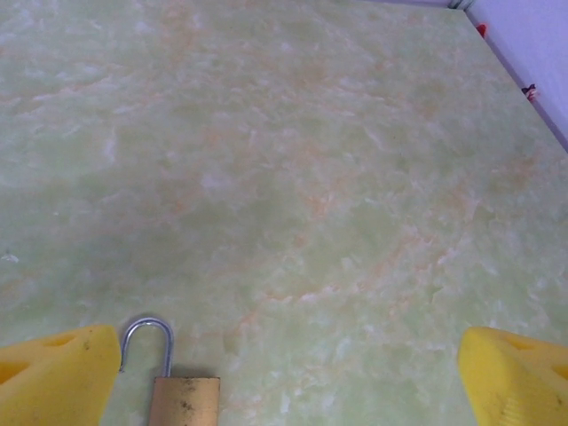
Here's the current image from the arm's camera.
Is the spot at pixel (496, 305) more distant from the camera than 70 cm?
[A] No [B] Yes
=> [A]
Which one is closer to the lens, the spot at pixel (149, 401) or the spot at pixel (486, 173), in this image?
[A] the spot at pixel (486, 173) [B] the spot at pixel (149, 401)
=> [B]
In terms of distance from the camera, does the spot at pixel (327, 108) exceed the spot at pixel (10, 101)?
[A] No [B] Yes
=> [B]
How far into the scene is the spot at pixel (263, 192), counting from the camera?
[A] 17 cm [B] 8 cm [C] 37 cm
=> [C]
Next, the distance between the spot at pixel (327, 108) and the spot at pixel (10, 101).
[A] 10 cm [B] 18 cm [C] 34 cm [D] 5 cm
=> [C]
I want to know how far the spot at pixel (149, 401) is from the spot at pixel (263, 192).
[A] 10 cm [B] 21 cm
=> [B]
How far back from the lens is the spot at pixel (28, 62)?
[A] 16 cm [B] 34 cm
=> [B]
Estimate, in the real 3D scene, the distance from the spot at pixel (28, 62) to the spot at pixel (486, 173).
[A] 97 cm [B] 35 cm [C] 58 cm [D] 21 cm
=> [C]
